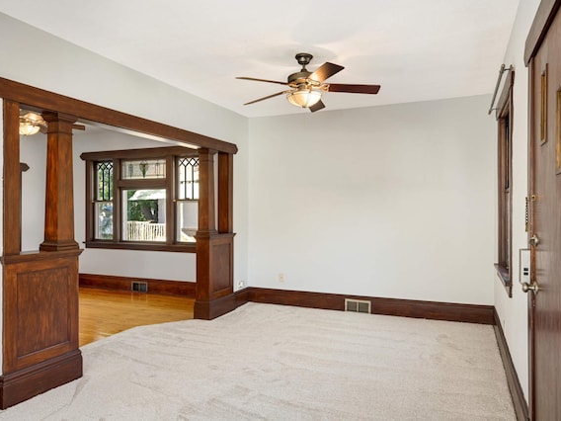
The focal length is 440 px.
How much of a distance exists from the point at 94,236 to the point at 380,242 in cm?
474

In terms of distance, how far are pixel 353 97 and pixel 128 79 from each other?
94.5 inches

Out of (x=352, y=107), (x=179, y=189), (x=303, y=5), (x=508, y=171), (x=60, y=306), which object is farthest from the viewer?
(x=179, y=189)

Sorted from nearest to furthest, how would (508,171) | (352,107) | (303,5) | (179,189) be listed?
(303,5)
(508,171)
(352,107)
(179,189)

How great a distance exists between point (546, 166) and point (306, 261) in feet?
13.2

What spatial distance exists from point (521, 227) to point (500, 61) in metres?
1.78

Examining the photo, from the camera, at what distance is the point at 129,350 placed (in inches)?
158

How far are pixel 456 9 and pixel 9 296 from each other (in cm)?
348

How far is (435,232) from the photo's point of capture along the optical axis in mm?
5125

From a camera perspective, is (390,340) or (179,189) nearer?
(390,340)

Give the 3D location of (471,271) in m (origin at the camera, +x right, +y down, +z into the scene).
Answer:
(2.15, 0.68, 4.97)

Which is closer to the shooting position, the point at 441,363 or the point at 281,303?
the point at 441,363

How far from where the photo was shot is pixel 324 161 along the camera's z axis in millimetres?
5641

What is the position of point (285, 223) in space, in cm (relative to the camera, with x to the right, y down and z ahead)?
(7, 18, 589)

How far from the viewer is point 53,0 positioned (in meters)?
2.76

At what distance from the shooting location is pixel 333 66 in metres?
3.12

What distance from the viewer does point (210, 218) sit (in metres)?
5.23

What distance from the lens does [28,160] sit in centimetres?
684

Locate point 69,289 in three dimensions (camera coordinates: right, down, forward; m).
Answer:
(-1.61, 0.60, 3.37)

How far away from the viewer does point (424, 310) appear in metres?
5.13

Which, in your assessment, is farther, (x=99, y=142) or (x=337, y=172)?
(x=99, y=142)

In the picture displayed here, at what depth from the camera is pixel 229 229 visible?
5606 mm

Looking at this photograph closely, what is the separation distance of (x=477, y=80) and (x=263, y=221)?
3085mm
